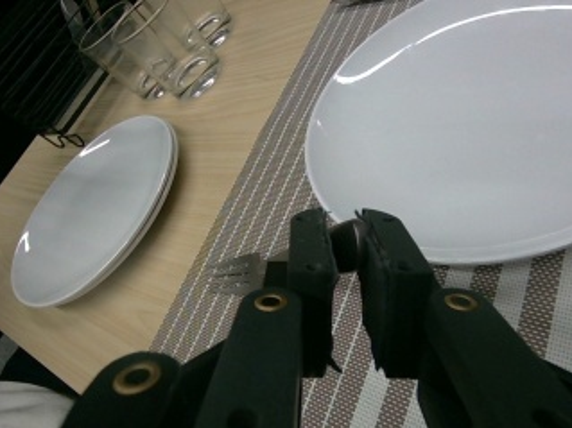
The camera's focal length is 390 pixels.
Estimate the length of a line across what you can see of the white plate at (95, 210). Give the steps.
Real size ~ 19.5 cm
Edge pixels: (23, 302), (165, 124)
Size in pixels = sqrt((165 - 23)**2 + (302 - 124)**2) = 228 px
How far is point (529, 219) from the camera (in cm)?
16.9
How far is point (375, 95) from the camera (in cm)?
26.5
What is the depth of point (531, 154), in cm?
18.9
